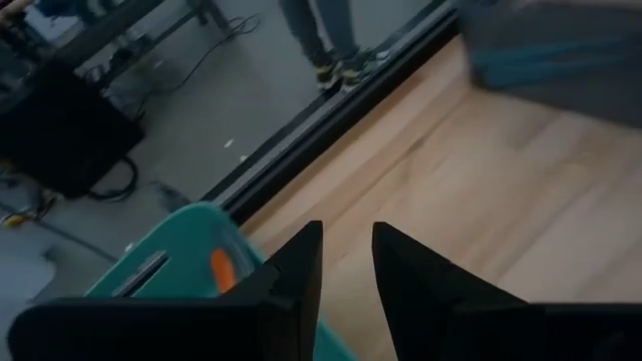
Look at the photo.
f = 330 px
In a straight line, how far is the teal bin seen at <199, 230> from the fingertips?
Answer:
16.0 cm
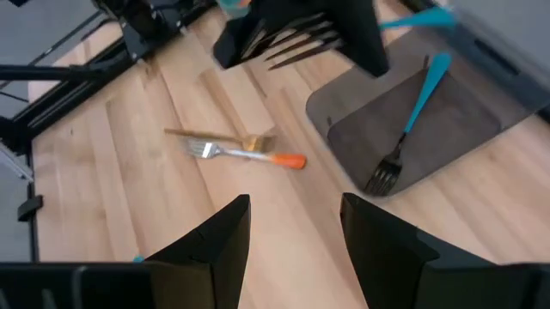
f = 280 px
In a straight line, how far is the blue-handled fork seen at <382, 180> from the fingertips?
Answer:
24.6 cm
